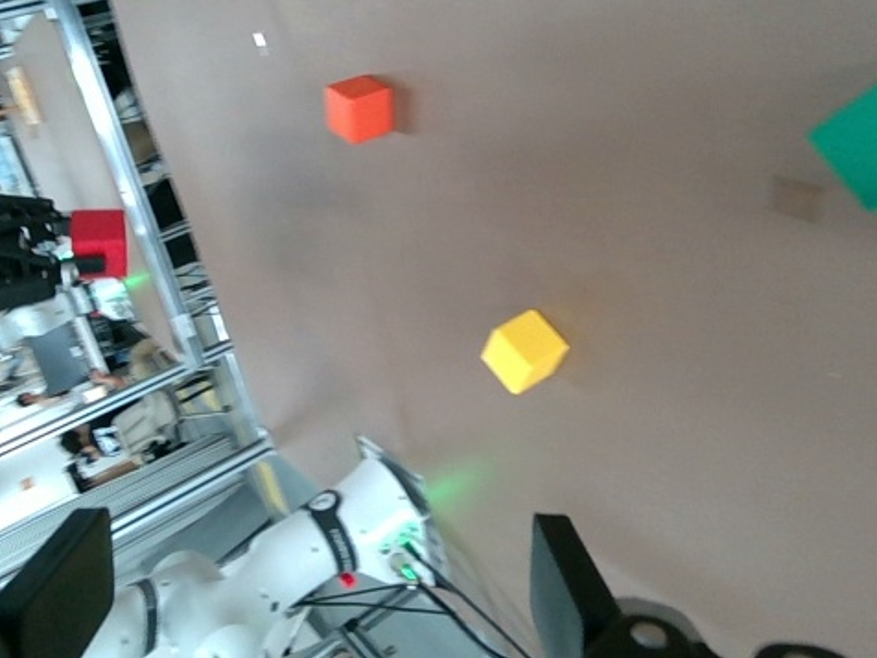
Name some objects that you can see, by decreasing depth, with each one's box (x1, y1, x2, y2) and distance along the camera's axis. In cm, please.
orange cube: [326, 76, 394, 144], 72.7 cm
yellow cube: [481, 310, 569, 394], 64.5 cm

